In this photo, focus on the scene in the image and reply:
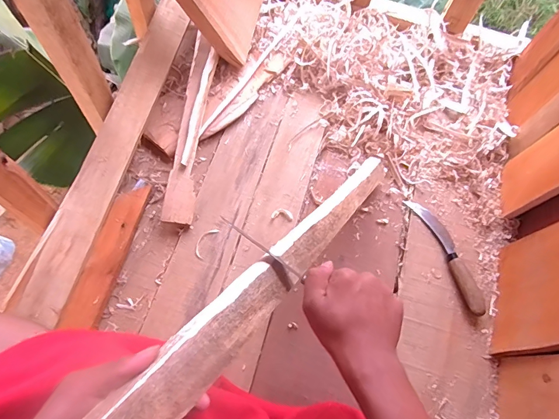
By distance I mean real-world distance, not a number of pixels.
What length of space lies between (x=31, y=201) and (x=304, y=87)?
0.507m

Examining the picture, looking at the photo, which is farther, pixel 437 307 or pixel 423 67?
pixel 423 67

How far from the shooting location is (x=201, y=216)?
0.619 meters

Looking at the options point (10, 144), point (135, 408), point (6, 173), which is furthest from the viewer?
point (10, 144)

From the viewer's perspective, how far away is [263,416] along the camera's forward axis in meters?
0.439

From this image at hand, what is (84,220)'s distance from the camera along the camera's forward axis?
0.541 metres

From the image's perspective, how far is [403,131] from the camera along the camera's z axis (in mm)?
700

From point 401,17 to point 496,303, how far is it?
58.2cm

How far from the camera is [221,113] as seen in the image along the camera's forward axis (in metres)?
0.682

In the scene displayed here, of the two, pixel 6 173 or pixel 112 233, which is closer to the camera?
pixel 6 173

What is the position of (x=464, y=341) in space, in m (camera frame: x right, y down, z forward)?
(0.278, 0.200, 0.573)

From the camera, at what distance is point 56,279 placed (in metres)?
0.509

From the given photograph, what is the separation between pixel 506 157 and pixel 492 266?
21.7cm

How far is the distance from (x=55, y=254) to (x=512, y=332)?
65.6 centimetres

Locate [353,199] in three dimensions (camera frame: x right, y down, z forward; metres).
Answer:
(0.111, -0.014, 0.567)

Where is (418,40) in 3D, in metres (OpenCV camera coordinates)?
(0.281, -0.342, 0.774)

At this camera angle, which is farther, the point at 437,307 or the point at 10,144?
the point at 10,144

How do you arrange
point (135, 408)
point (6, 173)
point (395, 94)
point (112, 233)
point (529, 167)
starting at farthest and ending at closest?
1. point (395, 94)
2. point (529, 167)
3. point (112, 233)
4. point (6, 173)
5. point (135, 408)

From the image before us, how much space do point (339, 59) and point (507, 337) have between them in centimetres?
53.6

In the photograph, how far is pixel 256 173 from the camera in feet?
2.173

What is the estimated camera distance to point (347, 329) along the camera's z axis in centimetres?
37.1

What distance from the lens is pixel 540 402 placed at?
0.467m

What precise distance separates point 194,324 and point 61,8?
0.431 meters
